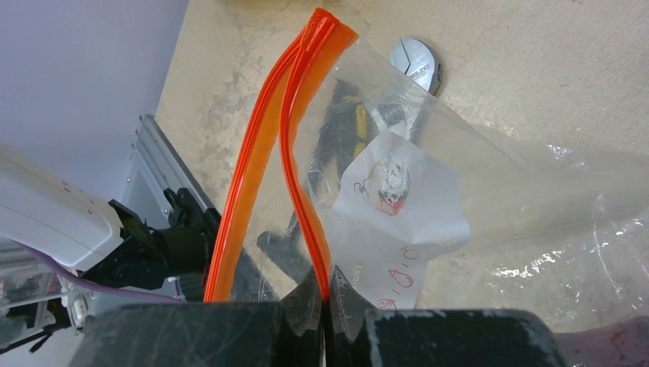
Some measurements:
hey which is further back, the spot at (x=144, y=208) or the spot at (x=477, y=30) My answer is the spot at (x=144, y=208).
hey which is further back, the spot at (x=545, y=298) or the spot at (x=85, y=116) My answer is the spot at (x=85, y=116).
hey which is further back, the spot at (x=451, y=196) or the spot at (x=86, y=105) My answer is the spot at (x=86, y=105).
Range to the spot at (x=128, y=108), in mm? It's 578 millimetres away.
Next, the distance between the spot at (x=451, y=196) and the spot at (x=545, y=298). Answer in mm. Around 89 millimetres, point to point.
